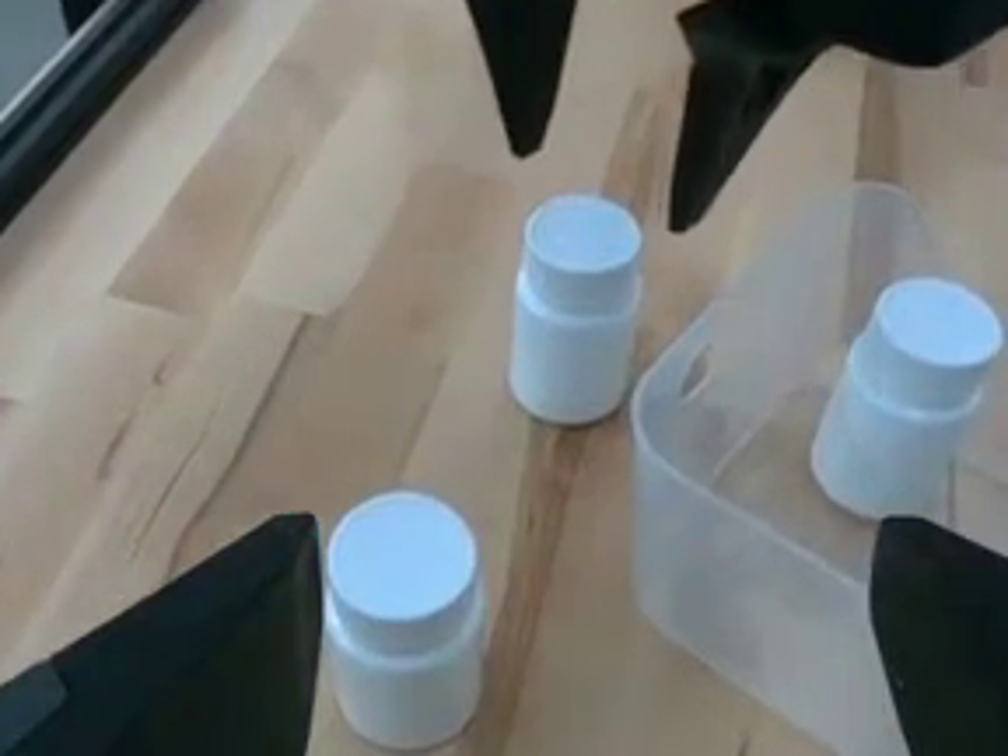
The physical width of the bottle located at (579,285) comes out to 3.8 centimetres.
